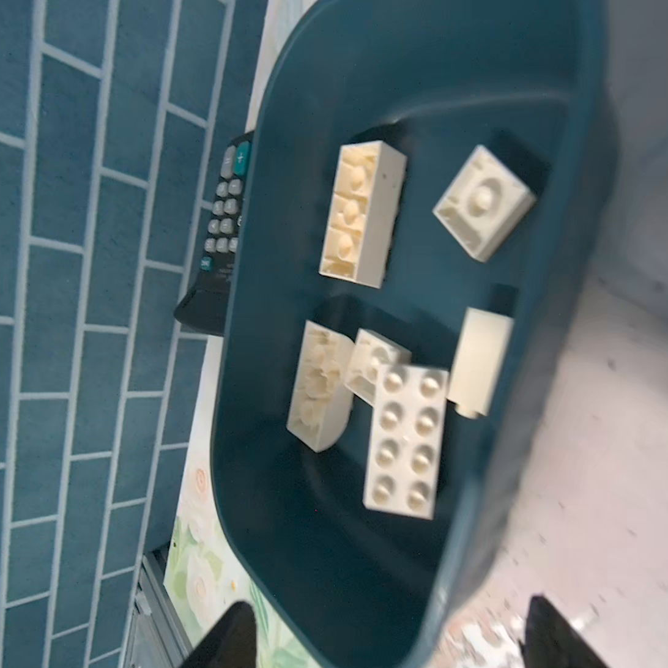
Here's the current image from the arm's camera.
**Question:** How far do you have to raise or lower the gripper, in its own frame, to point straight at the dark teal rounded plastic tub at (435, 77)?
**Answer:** 118 mm up.

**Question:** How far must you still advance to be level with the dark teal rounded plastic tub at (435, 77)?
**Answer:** About 163 mm.

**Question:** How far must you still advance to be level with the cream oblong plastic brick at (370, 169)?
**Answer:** About 169 mm.

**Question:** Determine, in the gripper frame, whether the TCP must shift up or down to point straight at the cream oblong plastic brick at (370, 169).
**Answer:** Up.

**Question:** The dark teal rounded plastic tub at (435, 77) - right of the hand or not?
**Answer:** Yep.

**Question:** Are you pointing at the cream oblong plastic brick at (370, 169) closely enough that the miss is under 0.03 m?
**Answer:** Nope.

